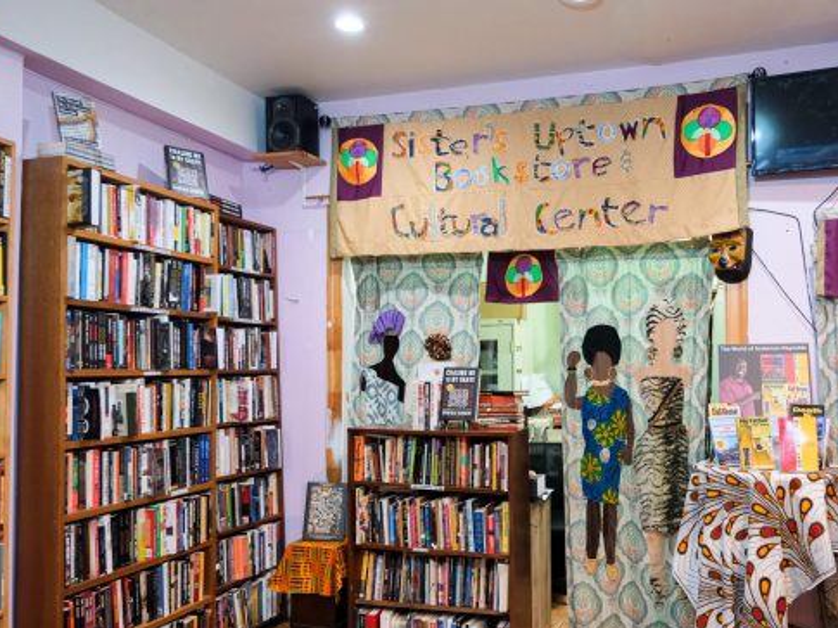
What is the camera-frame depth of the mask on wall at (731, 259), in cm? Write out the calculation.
Opposite edges: (731, 231), (731, 284)
Actual size parallel to the image plane ≈ 25.6 cm
Apparent size = 284 - 231 = 53 px
Focal length ≈ 710 px
Depth = focal length × actual size / apparent size = 710 × 25.6 / 53 = 342.9 cm
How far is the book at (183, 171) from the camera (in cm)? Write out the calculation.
Opposite edges: (186, 148), (186, 194)
Actual size parallel to the image plane ≈ 23.0 cm
Apparent size = 194 - 148 = 46 px
Depth = focal length × actual size / apparent size = 710 × 23.0 / 46 = 355.0 cm
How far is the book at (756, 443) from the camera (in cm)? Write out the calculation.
Opposite edges: (754, 417), (758, 469)
Actual size parallel to the image plane ≈ 22.0 cm
Apparent size = √((758 - 754)² + (469 - 417)²) = 52 px
Depth = focal length × actual size / apparent size = 710 × 22.0 / 52 = 300.4 cm
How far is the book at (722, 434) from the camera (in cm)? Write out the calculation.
Opposite edges: (724, 403), (723, 464)
Actual size parallel to the image plane ≈ 26.8 cm
Apparent size = √((724 - 723)² + (464 - 403)²) = 61 px
Depth = focal length × actual size / apparent size = 710 × 26.8 / 61 = 311.9 cm
